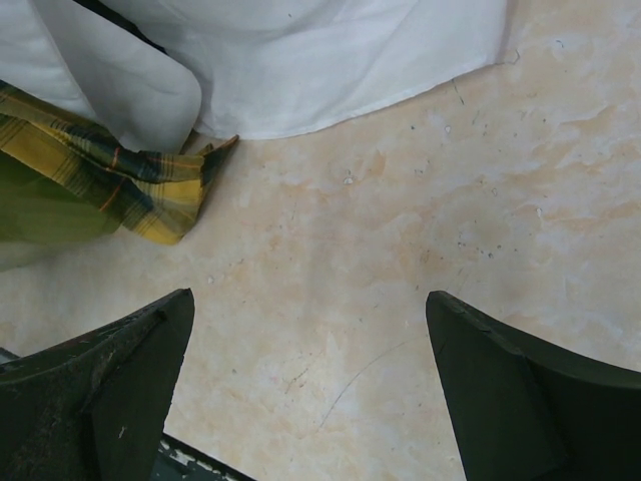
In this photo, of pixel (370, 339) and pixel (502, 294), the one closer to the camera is pixel (502, 294).
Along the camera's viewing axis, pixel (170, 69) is 32.0 centimeters out.
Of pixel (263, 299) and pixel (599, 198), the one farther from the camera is pixel (263, 299).
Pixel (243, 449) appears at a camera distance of 35.0 centimeters.
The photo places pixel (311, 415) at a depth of 31.8 centimeters.
